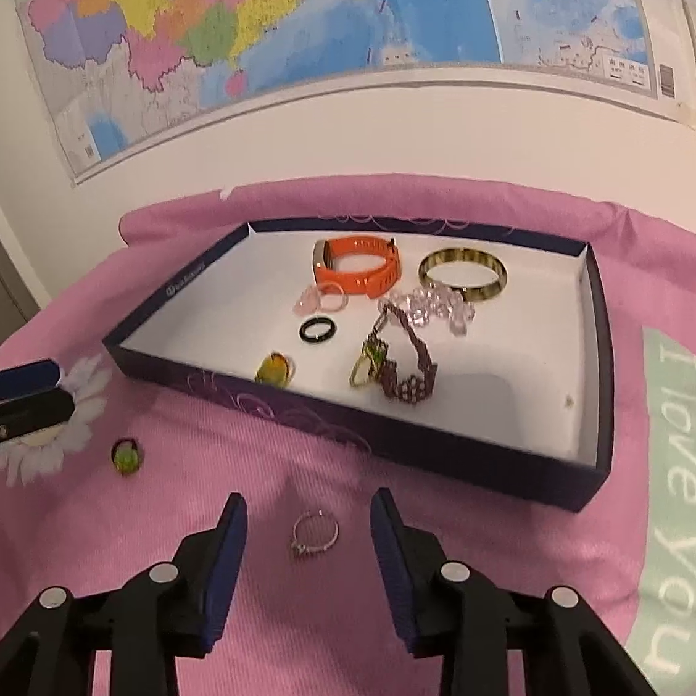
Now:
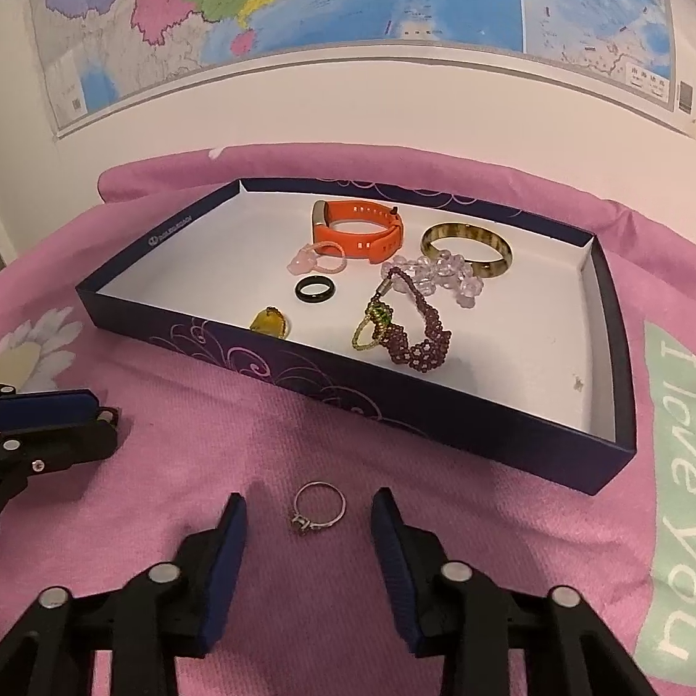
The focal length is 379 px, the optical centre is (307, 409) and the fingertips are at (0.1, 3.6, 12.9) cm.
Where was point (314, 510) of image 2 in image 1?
[311, 536]
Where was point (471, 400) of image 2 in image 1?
[451, 435]
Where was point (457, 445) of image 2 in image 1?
[443, 472]
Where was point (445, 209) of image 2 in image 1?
[442, 234]
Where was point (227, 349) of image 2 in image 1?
[236, 395]
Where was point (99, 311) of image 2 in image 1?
[124, 362]
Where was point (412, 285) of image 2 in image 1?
[405, 320]
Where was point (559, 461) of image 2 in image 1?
[539, 484]
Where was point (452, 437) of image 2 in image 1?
[437, 466]
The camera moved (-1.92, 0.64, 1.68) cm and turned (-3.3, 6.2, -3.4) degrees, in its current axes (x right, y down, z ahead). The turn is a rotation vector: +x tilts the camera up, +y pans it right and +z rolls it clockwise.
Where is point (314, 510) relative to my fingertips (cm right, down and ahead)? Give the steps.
Same point in image 1: (311, 536)
Lens distortion: small
With the camera's turn undone = (311, 536) rotated by (3.3, -6.2, 3.4) degrees = (263, 512)
Shift in x = 263 - 314 = -51 px
Pixels from centre = 263 - 307 = -44 px
Depth = (focal length * move right - pixels from centre * move ahead) / shift = (379 * (-1.92) - (-44) * 1.68) / (-51) = (-727.68 - (-73.92)) / (-51) = -653.76 / (-51) = 12.8 cm
Right of the camera = (x - centre x) * depth / focal length = (314 - 307) * 12.8 / 379 = 0.2 cm
Down from the camera = (y - centre y) * depth / focal length = (510 - 409) * 12.8 / 379 = 3.4 cm
From the fingertips = (right, down, depth) - fingertips = (0.2, 3.4, 12.8) - (0.1, 3.6, 12.9) = (0.1, -0.2, -0.1) cm
If I closed now, would that point be between the fingertips? yes
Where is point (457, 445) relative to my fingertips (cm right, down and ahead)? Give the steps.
Same point in image 1: (443, 472)
Lens distortion: small
With the camera's turn undone = (443, 472) rotated by (3.3, -6.2, 3.4) degrees = (394, 455)
Shift in x = 394 - 457 = -63 px
Pixels from centre = 394 - 307 = 87 px
Depth = (focal length * move right - pixels from centre * move ahead) / shift = (379 * (-1.92) - 87 * 1.68) / (-63) = (-727.68 - 146.16) / (-63) = -873.84 / (-63) = 13.9 cm
Right of the camera ≈ 5.9 cm
Down from the camera ≈ 1.4 cm
From the fingertips = (right, down, depth) - fingertips = (5.9, 1.4, 13.9) - (0.1, 3.6, 12.9) = (5.8, -2.2, 1.0) cm
If I closed now, would that point be between the fingertips? no
